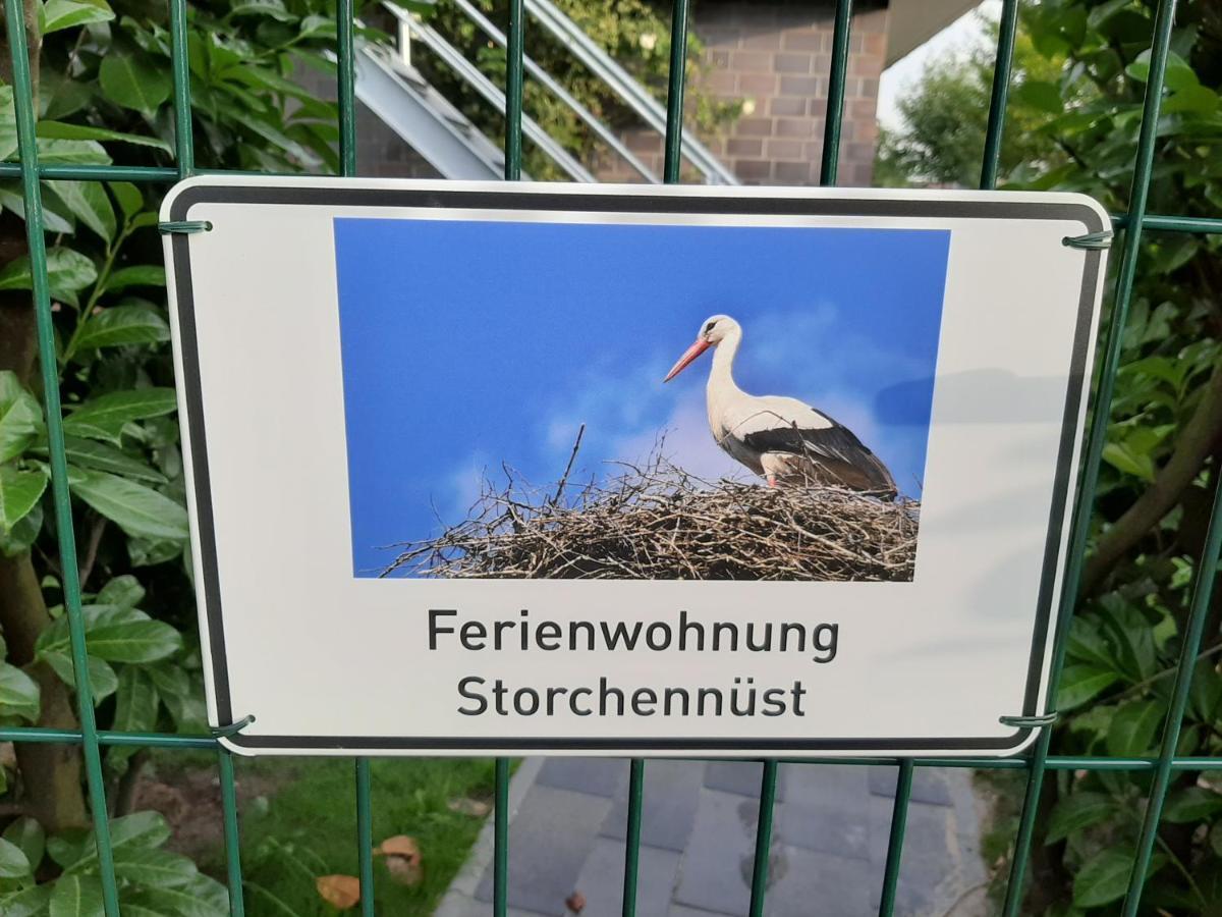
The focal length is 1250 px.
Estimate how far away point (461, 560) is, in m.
0.427
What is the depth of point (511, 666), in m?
0.437
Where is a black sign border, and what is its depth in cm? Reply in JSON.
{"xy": [609, 202], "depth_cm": 39.8}
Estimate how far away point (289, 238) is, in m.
0.402
